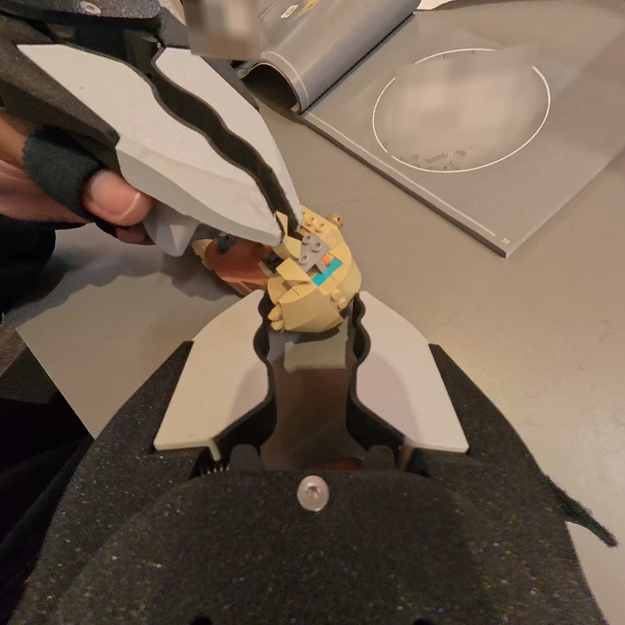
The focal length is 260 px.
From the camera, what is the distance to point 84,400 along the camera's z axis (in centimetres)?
18.5

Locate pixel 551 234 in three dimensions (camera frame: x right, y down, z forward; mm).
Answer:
(132, -43, 145)

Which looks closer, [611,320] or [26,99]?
[26,99]

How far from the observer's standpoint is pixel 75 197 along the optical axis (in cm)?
9.4

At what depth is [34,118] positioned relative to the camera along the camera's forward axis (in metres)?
0.079

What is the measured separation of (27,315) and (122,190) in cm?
22.3

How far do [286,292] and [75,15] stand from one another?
0.119m

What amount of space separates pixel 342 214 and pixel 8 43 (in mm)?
151

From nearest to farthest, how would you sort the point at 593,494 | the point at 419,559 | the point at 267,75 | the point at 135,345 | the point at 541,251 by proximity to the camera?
the point at 419,559 < the point at 593,494 < the point at 541,251 < the point at 135,345 < the point at 267,75

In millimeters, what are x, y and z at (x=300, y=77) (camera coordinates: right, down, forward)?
(-8, -167, 187)

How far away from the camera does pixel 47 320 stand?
21.6 centimetres

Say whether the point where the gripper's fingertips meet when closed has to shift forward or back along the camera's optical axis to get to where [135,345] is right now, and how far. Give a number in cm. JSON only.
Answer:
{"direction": "forward", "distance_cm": 4.5}

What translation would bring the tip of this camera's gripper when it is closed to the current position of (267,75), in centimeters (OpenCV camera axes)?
(-4.1, -20.8, 9.6)

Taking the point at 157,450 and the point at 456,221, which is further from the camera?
the point at 456,221

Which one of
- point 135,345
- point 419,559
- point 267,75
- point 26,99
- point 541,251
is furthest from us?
point 267,75

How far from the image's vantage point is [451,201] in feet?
0.528

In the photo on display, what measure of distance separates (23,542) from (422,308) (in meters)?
0.249

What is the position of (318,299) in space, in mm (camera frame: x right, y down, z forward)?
(2, -6, 113)

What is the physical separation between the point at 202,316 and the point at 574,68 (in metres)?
0.293

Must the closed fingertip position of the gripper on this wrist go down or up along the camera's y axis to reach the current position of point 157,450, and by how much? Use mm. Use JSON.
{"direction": "down", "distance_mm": 41}

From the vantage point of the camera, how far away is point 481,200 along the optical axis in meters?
0.156

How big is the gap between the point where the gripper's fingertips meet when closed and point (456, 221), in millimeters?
98

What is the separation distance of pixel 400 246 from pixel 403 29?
0.636 ft

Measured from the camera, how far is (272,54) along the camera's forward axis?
188 millimetres

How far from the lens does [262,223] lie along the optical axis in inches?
3.79

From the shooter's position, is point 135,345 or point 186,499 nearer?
point 186,499

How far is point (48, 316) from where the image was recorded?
0.217 metres
